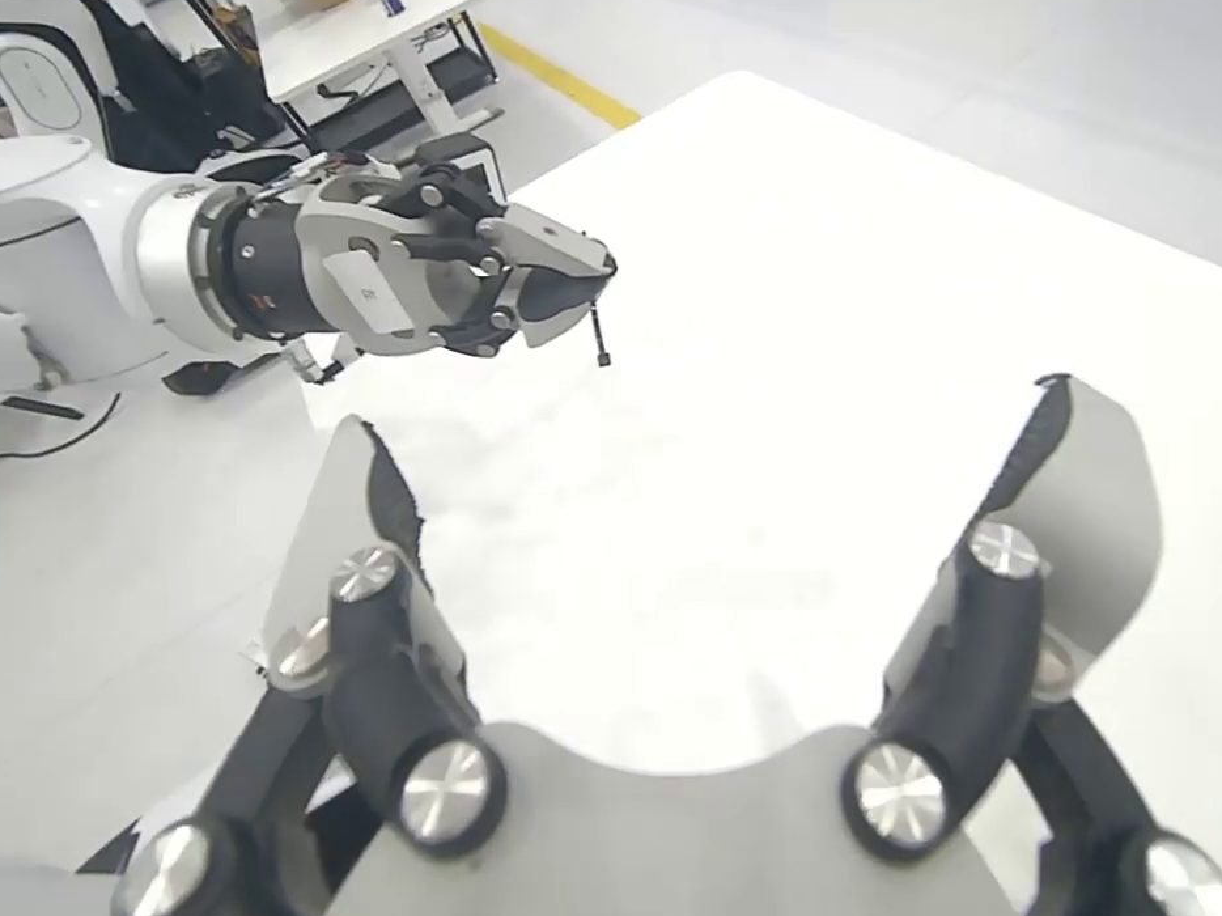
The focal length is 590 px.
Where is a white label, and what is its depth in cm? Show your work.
Location: (355, 270)
Edges: (341, 252), (397, 330)
Apparent span = √((397 - 341)² + (330 - 252)²) = 96 px
Real span ≈ 3.8 cm
Depth = focal length × real span / apparent span = 590 × 3.8 / 96 = 23.4 cm
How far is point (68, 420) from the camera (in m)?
1.801
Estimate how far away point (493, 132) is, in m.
2.145
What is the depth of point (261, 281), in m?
0.250
